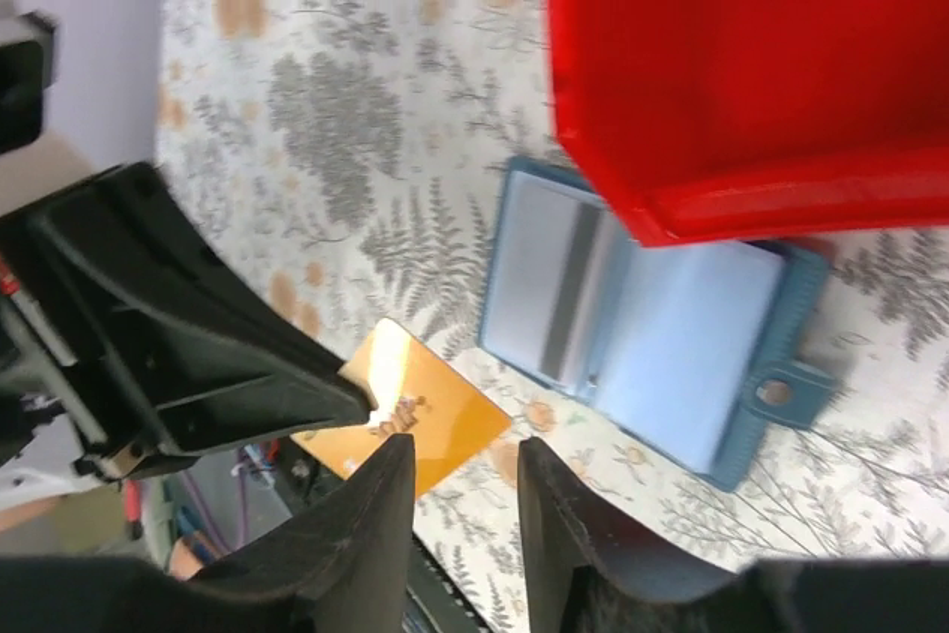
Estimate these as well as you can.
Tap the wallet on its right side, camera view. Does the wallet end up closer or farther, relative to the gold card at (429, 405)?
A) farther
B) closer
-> B) closer
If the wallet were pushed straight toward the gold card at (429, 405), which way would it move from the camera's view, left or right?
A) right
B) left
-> B) left
